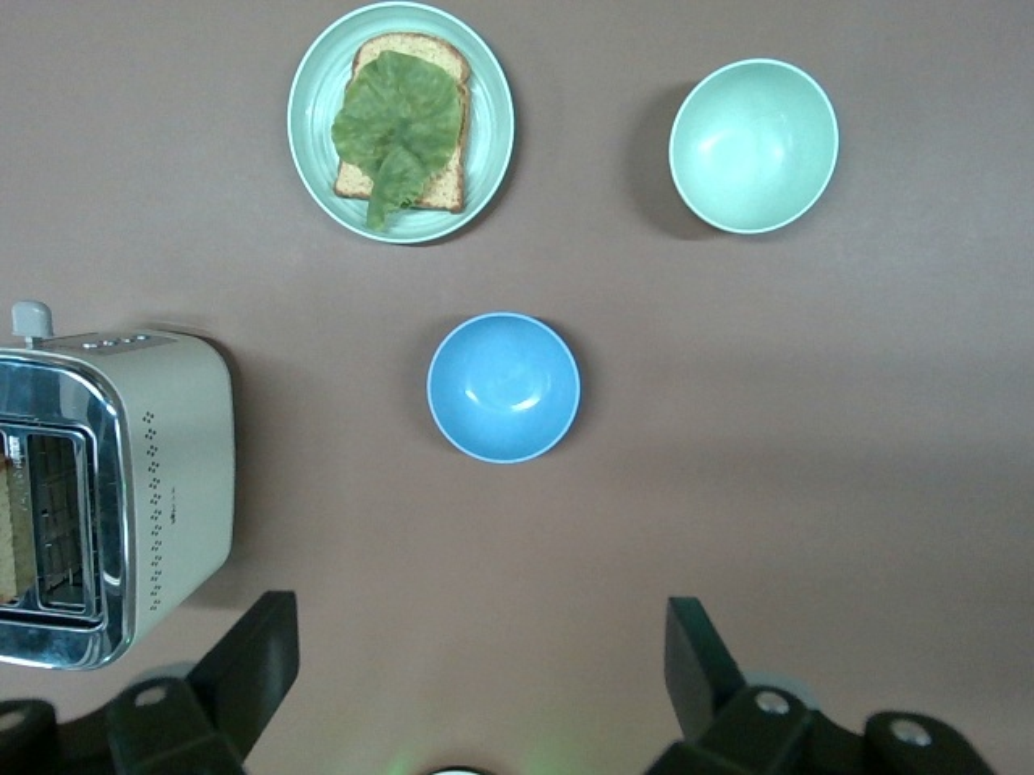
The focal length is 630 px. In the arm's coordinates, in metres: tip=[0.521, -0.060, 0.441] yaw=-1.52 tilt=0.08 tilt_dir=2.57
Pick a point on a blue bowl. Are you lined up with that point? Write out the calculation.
Blue bowl: pixel (504, 386)
Spot straight below the gripper: (534, 388)
Offset right in the image ≈ -0.028 m
Offset up in the image ≈ 0.001 m
Image right, in the arm's axes = (cos(yaw), sin(yaw)) = (cos(-1.52), sin(-1.52)) = (0.051, -0.999)
Image up, in the arm's axes = (-sin(yaw), cos(yaw)) = (0.999, 0.051)
Move = offset right × image right + offset up × image up = -0.028 × (0.051, -0.999) + 0.001 × (0.999, 0.051) = (0.000, 0.028) m
Target = tip + move = (0.521, -0.060) + (0.000, 0.028) = (0.521, -0.032) m
Distance to move = √(0.000² + 0.028²) = 0.028 m
Lined up (within 0.02 m)? 0.028 ≥ 0.02, so no
